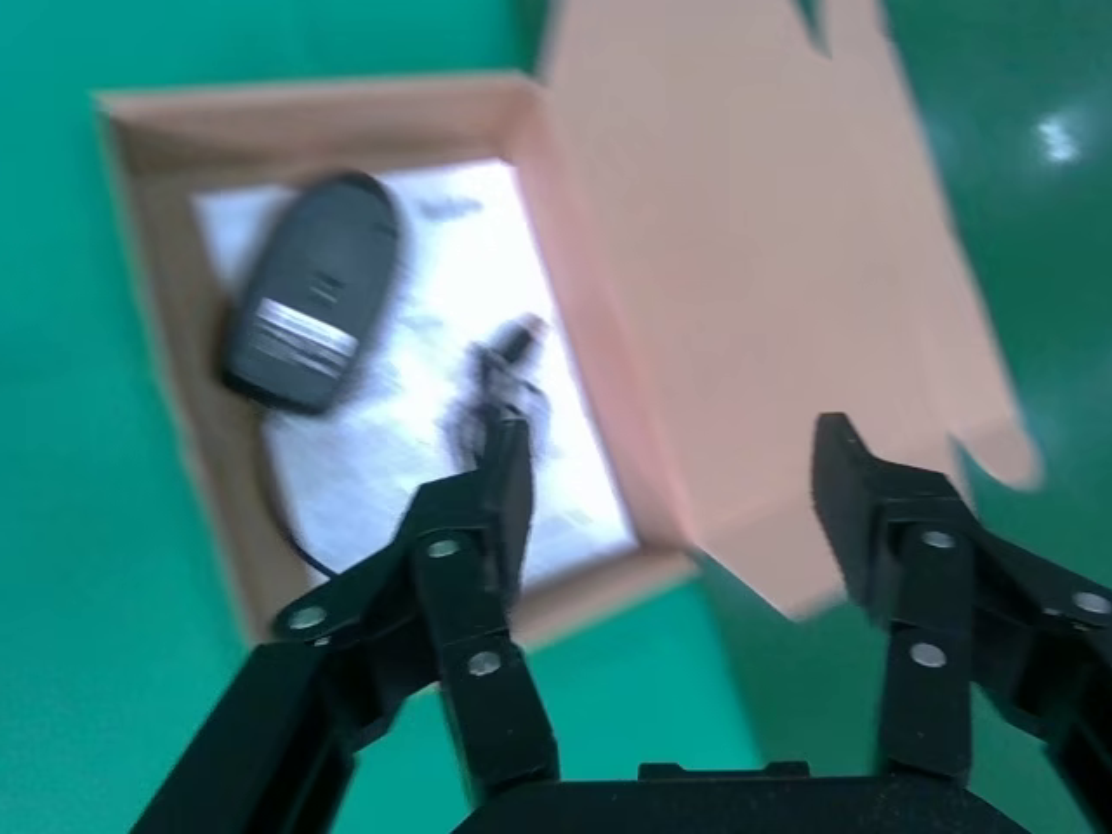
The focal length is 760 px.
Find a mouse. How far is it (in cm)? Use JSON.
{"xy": [317, 292], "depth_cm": 32.3}
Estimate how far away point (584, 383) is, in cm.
39.7
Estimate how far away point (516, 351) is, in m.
0.385
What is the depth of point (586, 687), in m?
0.375
